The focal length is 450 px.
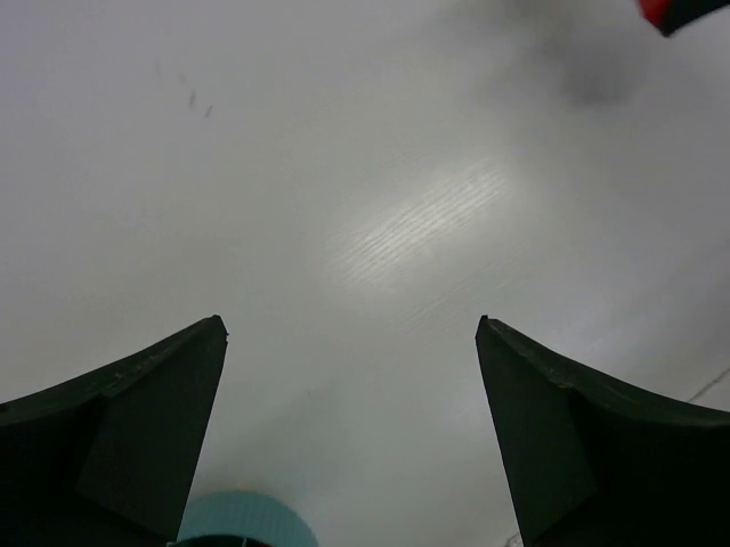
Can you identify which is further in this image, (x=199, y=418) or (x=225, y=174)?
(x=225, y=174)

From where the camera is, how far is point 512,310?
0.408 meters

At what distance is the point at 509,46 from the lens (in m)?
0.435

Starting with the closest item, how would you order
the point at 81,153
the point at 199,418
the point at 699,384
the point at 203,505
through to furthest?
the point at 199,418, the point at 203,505, the point at 81,153, the point at 699,384

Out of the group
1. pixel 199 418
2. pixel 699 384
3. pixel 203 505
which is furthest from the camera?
pixel 699 384

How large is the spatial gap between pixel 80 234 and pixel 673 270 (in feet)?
1.777

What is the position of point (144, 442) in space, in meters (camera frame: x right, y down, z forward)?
(-0.049, 0.037, 0.097)

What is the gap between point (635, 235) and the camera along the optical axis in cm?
43.3

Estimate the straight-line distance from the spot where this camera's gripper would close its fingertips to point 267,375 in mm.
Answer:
247

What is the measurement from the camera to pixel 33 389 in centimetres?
34.7

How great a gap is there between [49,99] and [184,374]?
37.8 cm

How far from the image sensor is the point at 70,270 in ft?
1.181

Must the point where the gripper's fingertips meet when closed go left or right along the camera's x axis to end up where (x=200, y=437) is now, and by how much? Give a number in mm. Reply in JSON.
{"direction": "left", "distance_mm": 43}

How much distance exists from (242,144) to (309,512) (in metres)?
0.318

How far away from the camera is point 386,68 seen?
1.361ft

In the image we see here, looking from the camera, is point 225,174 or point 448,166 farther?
point 448,166

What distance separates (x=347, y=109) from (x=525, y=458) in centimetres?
36.1

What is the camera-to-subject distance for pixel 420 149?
41.1 cm

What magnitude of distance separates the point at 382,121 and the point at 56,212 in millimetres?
287

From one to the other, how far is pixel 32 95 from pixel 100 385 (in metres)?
0.400

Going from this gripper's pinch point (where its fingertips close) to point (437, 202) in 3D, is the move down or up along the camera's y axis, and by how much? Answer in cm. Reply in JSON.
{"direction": "up", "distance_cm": 8.4}

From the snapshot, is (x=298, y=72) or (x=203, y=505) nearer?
(x=203, y=505)

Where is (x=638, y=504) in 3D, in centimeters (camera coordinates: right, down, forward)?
(3.9, 3.3, 6.4)

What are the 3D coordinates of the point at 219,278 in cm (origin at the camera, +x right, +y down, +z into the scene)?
(-12.6, 0.4, 37.6)

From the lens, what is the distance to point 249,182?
387 mm

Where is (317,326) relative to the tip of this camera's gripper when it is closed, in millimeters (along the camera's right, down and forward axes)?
(-38, 26, 234)

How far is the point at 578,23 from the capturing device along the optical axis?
0.448m
